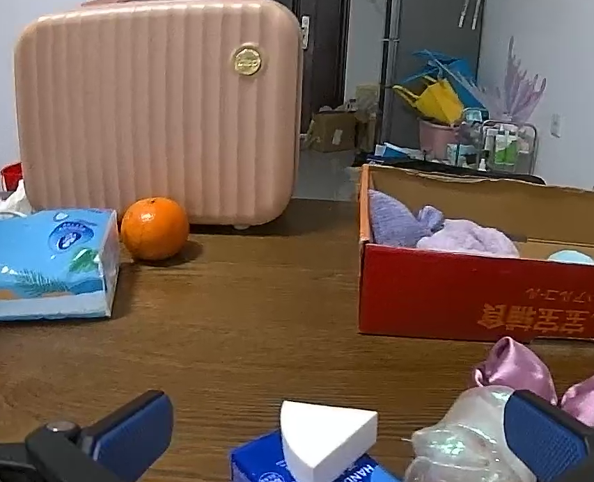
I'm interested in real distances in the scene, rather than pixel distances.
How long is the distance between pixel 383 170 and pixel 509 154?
5.178ft

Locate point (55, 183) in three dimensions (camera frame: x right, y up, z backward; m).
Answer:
(-0.263, 0.065, -0.521)

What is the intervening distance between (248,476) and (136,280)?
0.863ft

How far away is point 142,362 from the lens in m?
0.33

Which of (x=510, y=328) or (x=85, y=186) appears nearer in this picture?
(x=510, y=328)

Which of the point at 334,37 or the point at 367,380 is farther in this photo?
the point at 334,37

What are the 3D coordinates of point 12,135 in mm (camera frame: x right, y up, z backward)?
(-1694, 634, -2717)

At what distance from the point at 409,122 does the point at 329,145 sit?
1388mm

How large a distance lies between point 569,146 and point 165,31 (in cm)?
165.3

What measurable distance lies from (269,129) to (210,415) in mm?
297

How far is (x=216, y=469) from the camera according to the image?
0.812 feet

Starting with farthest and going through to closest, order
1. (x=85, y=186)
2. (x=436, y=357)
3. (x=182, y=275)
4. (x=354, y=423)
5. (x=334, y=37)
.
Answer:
(x=334, y=37), (x=85, y=186), (x=182, y=275), (x=436, y=357), (x=354, y=423)

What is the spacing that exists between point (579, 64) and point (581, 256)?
1.52 meters

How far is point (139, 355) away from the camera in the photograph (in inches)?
13.33

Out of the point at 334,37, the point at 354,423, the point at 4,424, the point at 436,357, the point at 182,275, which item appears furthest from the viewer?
the point at 334,37

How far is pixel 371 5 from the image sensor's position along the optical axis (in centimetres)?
442.7

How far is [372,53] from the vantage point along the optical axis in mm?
4608

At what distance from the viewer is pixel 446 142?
2.59 meters

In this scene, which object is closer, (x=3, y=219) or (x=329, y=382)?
(x=329, y=382)

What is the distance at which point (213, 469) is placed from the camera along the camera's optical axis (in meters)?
0.25

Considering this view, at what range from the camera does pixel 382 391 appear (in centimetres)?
31.3

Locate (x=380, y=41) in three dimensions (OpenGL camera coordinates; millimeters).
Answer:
(748, 1865, -4555)

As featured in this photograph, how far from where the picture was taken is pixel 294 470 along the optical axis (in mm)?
209
